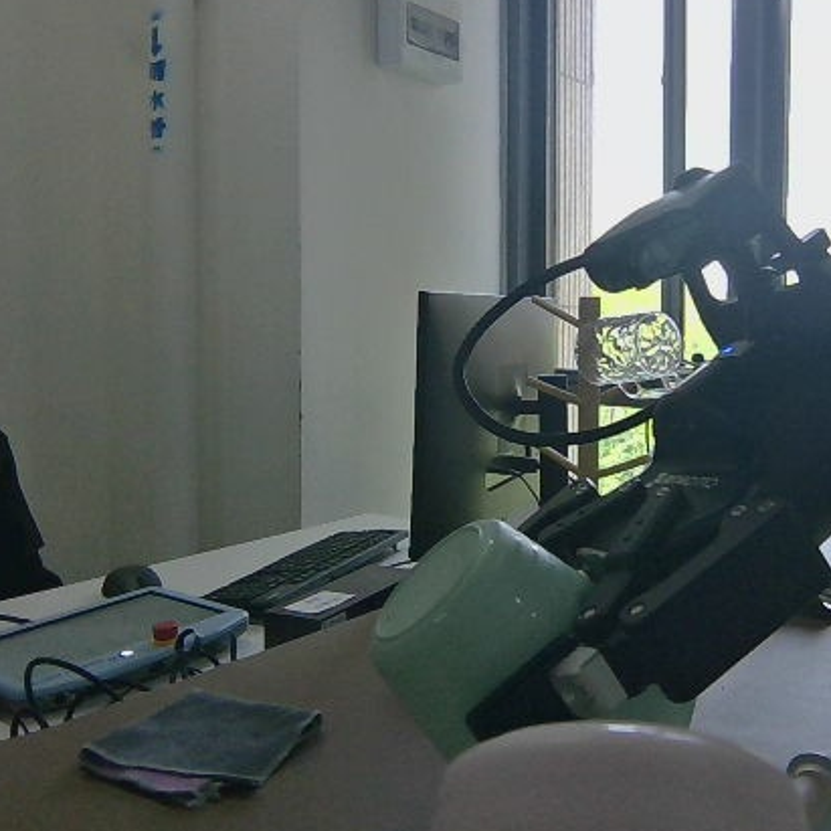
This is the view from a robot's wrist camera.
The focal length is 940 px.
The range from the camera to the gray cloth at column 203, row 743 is 68 centimetres.
